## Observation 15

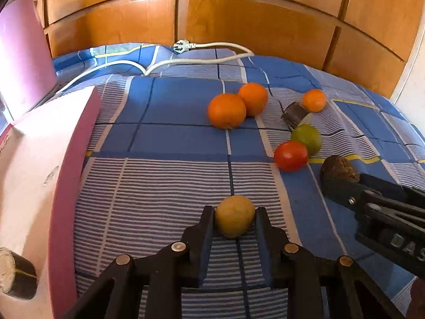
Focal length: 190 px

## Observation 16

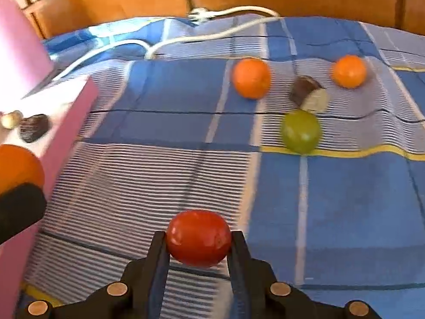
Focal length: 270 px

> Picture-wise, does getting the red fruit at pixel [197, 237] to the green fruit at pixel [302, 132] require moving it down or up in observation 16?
up
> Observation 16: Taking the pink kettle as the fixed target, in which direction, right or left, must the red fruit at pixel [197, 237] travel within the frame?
left
